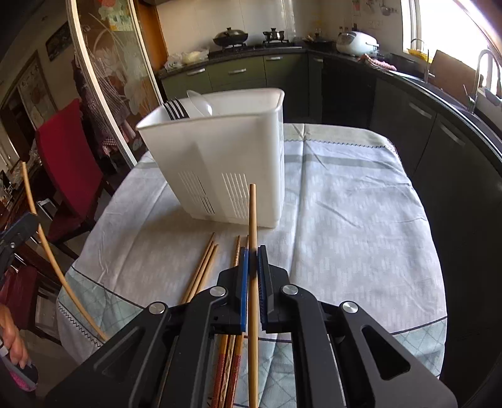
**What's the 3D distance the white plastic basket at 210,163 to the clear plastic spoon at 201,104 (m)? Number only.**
0.073

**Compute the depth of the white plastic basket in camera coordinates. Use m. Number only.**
0.176

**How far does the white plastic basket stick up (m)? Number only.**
0.155

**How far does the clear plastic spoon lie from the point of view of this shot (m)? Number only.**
0.184

